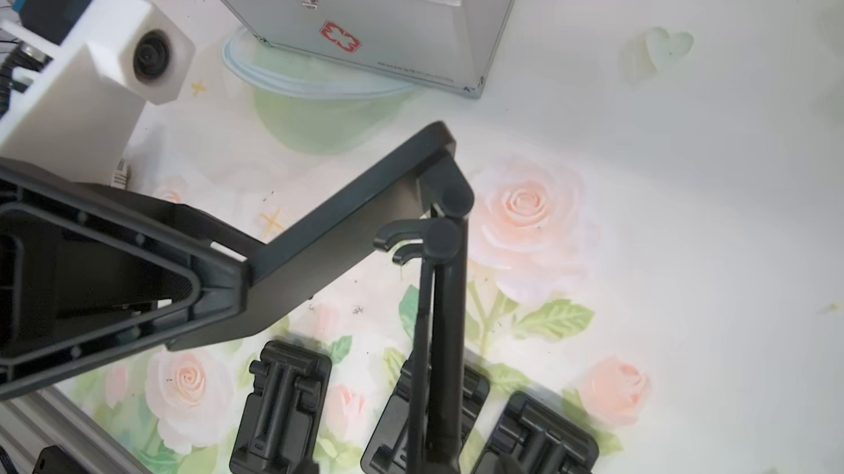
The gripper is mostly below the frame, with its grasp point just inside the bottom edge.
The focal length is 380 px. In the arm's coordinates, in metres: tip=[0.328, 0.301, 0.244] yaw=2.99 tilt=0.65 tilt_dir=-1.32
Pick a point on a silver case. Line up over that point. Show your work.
Silver case: pixel (424, 24)
Spot straight below the gripper: (426, 445)
Gap right in the image ≈ -0.033 m
Gap up in the image ≈ 0.224 m
Image right, in the arm's axes = (cos(yaw), sin(yaw)) = (cos(2.99), sin(2.99)) = (-0.989, 0.151)
Image up, in the arm's axes = (-sin(yaw), cos(yaw)) = (-0.151, -0.989)
Move = gap right · image right + gap up · image up = -0.033 · (-0.989, 0.151) + 0.224 · (-0.151, -0.989) = (-0.001, -0.227) m
New position = tip + move = (0.328, 0.301) + (-0.001, -0.227) = (0.327, 0.074) m
Distance to move = √((-0.001)² + (-0.227)²) = 0.227 m
Lined up before the move (within 0.02 m)? 0.227 ≥ 0.02, so no
